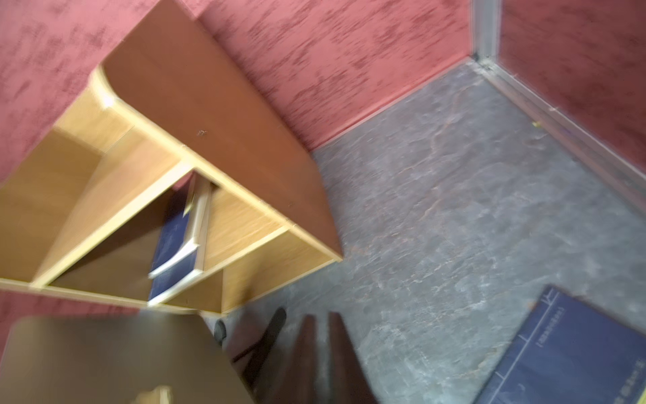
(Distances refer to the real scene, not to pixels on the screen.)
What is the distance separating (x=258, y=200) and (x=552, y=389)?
369 mm

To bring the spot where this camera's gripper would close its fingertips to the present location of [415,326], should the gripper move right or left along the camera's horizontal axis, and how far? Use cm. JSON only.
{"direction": "right", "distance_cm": 14.2}

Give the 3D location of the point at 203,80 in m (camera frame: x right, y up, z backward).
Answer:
(-0.147, 0.139, -0.286)

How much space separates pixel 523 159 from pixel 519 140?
0.036m

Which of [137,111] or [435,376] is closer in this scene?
[137,111]

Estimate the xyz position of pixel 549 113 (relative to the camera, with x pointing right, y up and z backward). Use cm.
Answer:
(41.4, 14.1, -40.4)

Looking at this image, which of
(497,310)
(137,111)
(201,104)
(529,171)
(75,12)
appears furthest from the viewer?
(75,12)

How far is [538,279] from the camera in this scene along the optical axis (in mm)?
288

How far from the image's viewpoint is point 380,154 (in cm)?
51.0

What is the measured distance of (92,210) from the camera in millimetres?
300

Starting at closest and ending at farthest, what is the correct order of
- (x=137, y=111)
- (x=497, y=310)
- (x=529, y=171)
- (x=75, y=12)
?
(x=137, y=111) < (x=497, y=310) < (x=529, y=171) < (x=75, y=12)

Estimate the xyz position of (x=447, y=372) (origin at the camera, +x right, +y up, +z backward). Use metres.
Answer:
(0.167, -0.211, -0.292)

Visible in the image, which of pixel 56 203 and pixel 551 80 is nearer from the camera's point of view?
pixel 56 203

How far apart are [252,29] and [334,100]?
22.6cm

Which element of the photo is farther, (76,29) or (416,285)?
(76,29)

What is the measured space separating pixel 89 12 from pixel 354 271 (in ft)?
2.043

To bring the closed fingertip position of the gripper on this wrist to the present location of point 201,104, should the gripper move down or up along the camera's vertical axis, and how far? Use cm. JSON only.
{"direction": "up", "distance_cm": 15.1}

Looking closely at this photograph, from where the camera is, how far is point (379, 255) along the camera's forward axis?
0.408 m

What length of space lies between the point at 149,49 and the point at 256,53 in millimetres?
286

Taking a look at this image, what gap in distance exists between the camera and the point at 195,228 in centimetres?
39.7

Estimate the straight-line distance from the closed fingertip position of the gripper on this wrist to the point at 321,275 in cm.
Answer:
36.7

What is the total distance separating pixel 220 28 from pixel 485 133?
524 millimetres

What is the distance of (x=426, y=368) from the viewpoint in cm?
30.5

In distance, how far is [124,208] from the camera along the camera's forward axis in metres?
0.237

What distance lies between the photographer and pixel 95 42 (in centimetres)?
41.4

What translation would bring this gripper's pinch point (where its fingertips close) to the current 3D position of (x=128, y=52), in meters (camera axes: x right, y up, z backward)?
(-0.167, 0.169, -0.101)

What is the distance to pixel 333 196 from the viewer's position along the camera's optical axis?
525 millimetres
